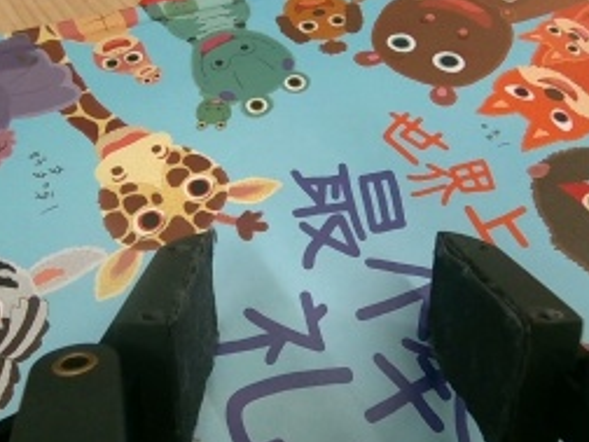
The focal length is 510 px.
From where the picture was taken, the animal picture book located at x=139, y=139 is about 5.4 inches away.
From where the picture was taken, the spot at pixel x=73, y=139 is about 5.4 inches away.
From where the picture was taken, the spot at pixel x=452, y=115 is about 5.7 inches away.
